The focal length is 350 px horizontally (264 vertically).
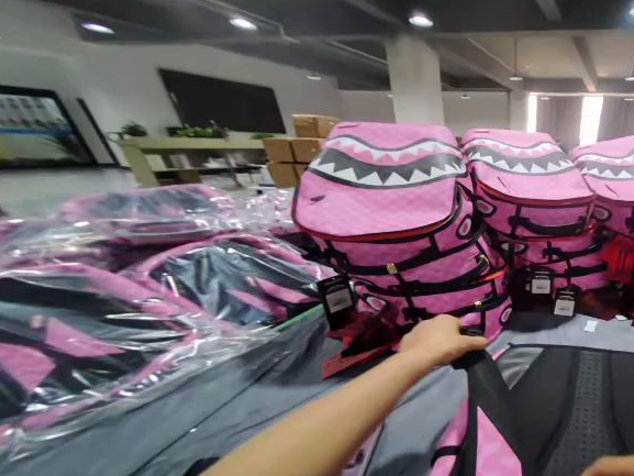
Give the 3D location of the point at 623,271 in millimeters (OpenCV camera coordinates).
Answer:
(699, 97, 669)

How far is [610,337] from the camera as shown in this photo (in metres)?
0.582

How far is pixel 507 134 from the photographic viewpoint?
3.019 feet

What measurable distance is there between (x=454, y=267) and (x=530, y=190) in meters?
0.291

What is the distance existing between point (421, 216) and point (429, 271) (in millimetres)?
145

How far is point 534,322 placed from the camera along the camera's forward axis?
741 millimetres

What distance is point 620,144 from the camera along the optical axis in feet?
2.697

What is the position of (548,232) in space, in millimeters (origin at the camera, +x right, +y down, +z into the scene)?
(475, -34, 711)

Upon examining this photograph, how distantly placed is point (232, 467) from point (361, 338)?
23.14 inches

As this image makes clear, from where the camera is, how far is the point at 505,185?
73.1cm

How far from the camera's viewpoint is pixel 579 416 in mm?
312

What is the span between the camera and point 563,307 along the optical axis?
29.08 inches

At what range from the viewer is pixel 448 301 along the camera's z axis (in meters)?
0.699

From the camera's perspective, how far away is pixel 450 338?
37.2cm

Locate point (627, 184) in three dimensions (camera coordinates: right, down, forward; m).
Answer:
(0.721, -0.222, 0.700)
